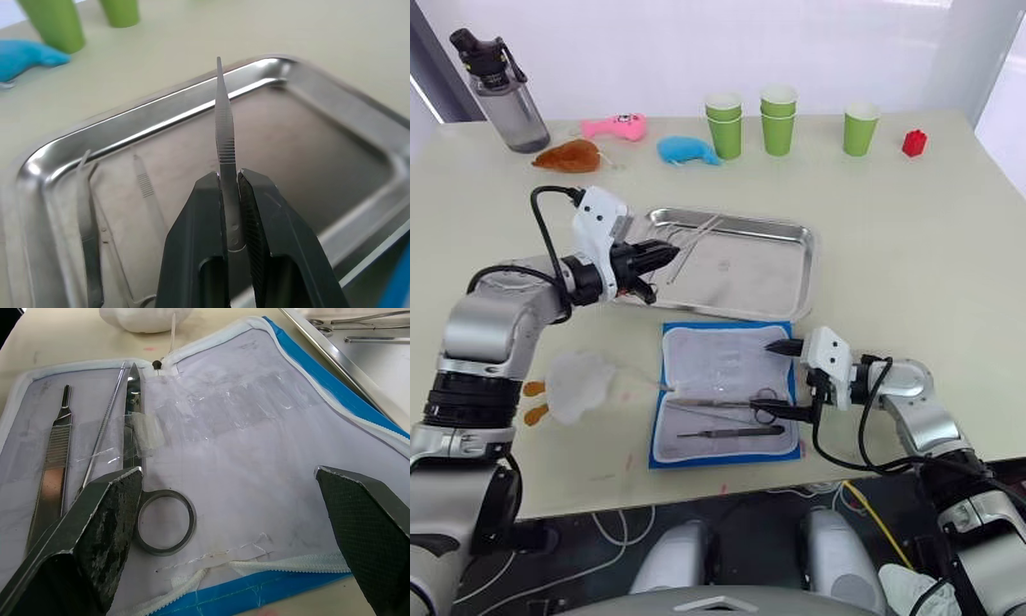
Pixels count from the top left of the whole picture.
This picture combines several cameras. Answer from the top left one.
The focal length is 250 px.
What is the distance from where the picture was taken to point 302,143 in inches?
9.05

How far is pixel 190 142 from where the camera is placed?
0.237m

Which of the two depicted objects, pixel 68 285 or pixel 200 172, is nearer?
pixel 68 285

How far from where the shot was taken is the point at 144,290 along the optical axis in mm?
150

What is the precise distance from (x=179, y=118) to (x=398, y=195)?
0.191m

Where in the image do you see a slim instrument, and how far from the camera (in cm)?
(224, 128), 10.2 cm

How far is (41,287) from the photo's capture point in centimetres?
14.1

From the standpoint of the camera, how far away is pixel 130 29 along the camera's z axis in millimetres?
417

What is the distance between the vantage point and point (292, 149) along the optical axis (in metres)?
0.226

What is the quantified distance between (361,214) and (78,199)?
0.210m

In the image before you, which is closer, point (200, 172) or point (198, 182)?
point (198, 182)

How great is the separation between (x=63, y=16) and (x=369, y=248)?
398 mm

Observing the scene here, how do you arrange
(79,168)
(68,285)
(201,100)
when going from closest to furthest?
1. (68,285)
2. (79,168)
3. (201,100)

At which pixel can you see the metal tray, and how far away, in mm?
(332,97), 251 mm

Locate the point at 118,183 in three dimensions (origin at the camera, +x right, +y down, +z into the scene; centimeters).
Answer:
(-7.2, 2.5, 20.9)

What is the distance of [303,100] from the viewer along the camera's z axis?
0.270 m

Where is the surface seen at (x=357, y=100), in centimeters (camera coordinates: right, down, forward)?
(14.2, -4.9, 23.5)

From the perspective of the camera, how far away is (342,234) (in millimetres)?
167

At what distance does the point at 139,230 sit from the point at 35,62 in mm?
289
